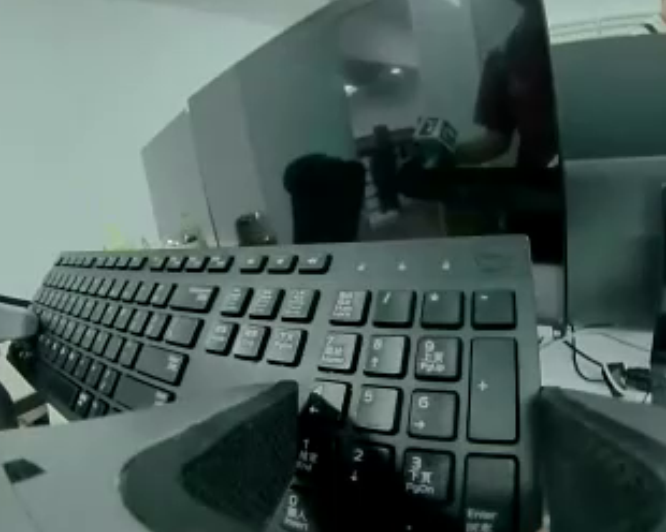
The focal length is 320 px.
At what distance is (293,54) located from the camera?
35.4 centimetres

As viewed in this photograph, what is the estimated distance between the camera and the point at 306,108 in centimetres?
36.8

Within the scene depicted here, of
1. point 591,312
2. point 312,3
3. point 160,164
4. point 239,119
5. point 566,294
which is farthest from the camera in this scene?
point 312,3

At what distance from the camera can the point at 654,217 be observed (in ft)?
0.91

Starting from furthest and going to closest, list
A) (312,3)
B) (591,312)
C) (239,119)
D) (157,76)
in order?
(312,3)
(157,76)
(239,119)
(591,312)

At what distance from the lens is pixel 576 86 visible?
399mm

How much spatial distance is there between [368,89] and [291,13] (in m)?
3.64

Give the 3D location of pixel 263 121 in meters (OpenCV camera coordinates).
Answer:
(-0.104, -0.199, 0.436)

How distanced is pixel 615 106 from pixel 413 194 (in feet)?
1.42

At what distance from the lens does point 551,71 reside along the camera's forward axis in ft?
0.59

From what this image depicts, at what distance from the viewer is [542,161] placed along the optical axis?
0.687 feet

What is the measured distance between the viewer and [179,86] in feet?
7.38

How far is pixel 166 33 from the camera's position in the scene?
6.882 feet

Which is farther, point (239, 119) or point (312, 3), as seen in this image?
point (312, 3)

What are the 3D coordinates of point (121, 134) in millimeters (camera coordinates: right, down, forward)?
(-1475, -839, 2016)

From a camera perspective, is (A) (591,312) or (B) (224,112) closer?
(A) (591,312)

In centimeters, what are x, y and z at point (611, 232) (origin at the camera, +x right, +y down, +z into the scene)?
(36.4, -3.7, 32.7)

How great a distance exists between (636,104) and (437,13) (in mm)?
426

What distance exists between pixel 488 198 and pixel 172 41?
2.87 metres

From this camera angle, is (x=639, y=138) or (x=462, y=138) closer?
(x=462, y=138)

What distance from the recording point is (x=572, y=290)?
395 millimetres

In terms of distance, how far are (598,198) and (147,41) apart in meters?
2.88

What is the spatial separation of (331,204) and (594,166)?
0.35 metres
